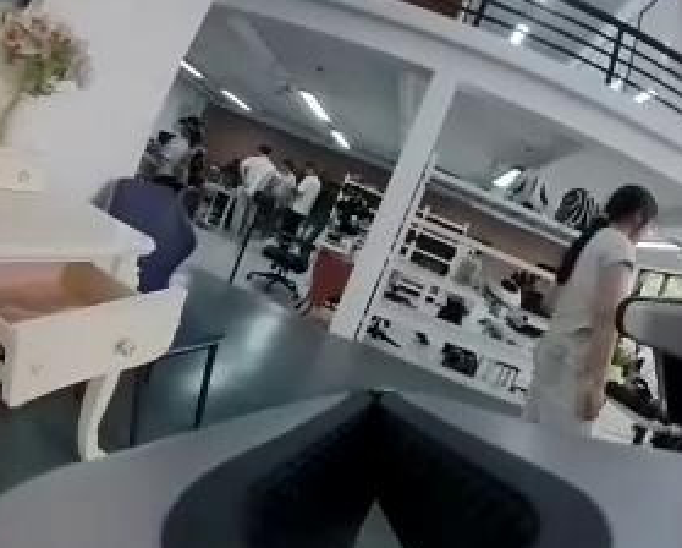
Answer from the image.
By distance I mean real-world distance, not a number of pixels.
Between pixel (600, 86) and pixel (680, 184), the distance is 114 cm.
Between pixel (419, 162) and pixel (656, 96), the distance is 245 cm.
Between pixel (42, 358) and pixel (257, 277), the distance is 398 cm.
